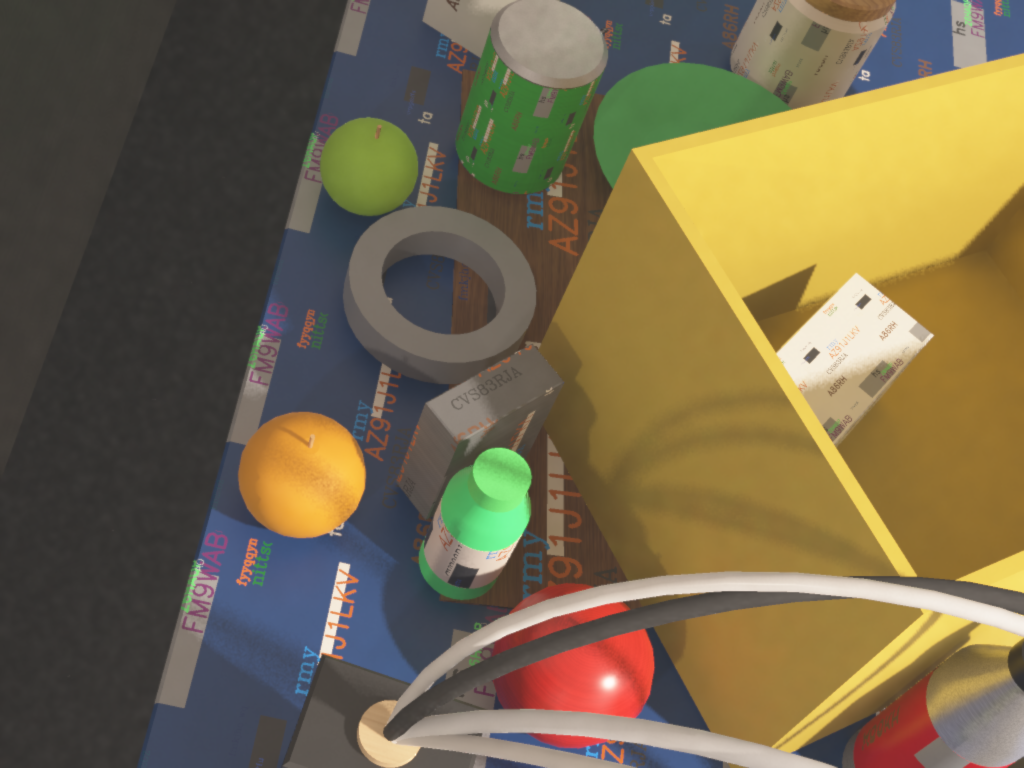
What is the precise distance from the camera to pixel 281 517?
799 mm

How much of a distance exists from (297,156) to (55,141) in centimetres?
54.6

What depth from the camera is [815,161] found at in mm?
833

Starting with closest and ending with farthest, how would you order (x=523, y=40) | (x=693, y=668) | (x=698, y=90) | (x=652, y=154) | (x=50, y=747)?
(x=652, y=154) < (x=693, y=668) < (x=523, y=40) < (x=698, y=90) < (x=50, y=747)

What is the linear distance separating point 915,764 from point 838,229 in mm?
322

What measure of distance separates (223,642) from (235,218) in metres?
1.29

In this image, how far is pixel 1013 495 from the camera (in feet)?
3.18

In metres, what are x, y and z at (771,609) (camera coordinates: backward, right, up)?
(-0.748, 0.126, -0.110)

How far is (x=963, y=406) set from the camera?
3.270 ft

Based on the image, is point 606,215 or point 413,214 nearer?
point 606,215

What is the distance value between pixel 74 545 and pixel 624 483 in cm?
104.9

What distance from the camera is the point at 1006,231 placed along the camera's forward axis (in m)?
1.05

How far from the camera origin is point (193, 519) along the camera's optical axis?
1778 mm

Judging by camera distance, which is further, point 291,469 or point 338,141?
point 338,141

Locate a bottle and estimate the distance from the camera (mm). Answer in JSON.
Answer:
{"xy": [477, 525], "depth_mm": 778}

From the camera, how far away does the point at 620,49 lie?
3.619ft

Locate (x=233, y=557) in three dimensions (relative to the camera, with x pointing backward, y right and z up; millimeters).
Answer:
(-824, -149, -93)

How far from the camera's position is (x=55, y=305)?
1.82 metres
